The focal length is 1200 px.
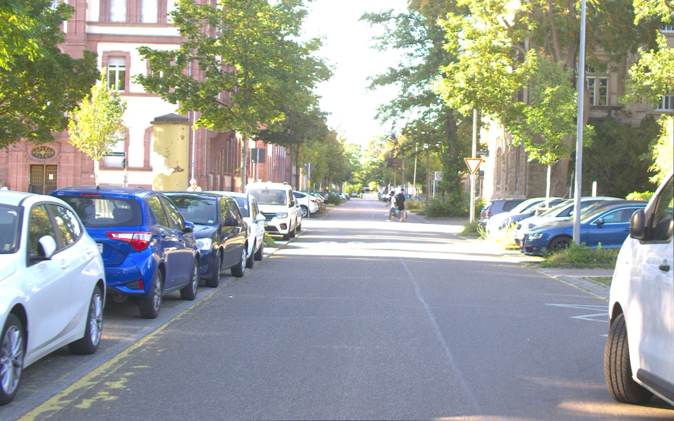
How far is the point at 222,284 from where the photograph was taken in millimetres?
18678

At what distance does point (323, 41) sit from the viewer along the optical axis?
35.9m

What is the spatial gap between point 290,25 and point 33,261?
2452 centimetres

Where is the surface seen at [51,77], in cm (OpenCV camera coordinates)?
(-1172, -528, 4974)

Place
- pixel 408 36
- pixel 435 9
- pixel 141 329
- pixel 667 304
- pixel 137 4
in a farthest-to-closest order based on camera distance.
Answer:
pixel 408 36 → pixel 137 4 → pixel 435 9 → pixel 141 329 → pixel 667 304

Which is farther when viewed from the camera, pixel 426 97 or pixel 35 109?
pixel 426 97

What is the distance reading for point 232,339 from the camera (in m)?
12.4

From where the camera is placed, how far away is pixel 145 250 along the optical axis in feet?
44.5

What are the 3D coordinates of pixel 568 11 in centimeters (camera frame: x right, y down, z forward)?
(1298, -1077, 6684)

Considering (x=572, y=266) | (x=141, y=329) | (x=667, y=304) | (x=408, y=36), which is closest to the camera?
(x=667, y=304)

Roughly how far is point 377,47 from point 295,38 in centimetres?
4258

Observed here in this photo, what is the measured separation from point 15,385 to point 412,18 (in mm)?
67379

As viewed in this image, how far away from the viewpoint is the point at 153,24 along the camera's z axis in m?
70.4

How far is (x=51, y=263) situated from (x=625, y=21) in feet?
198

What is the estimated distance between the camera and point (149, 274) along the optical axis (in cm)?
1355

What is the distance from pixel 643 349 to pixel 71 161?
210 feet

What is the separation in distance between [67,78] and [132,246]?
124 feet

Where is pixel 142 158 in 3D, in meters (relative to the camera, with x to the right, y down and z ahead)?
(-11.24, -2.79, 70.45)

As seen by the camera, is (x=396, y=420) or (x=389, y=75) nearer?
(x=396, y=420)

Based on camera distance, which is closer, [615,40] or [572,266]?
[572,266]

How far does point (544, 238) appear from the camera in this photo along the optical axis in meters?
28.3

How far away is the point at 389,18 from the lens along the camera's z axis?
78488 mm

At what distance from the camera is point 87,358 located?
10810 millimetres
